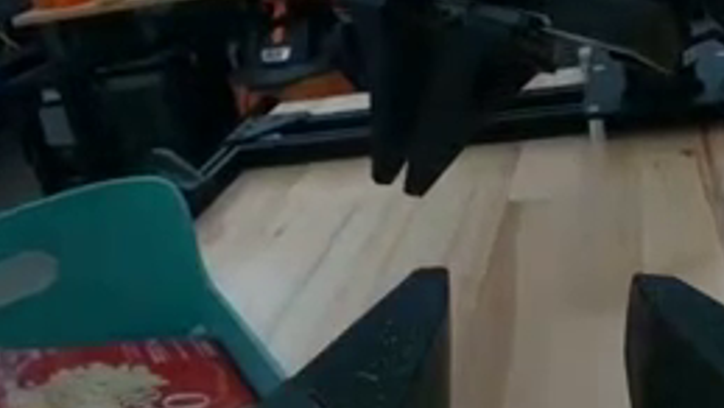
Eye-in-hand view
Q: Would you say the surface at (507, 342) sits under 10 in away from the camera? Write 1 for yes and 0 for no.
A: 0
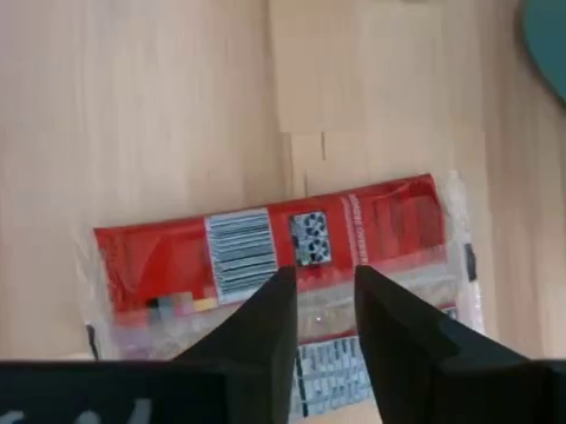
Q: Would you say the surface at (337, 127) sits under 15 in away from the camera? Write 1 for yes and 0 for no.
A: 1
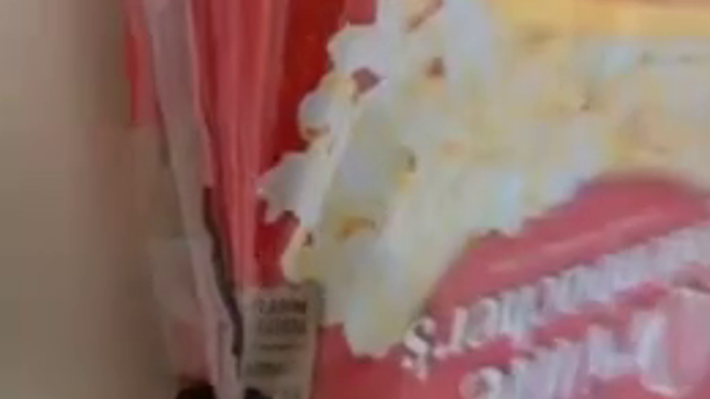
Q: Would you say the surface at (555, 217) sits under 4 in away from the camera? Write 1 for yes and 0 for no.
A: 0
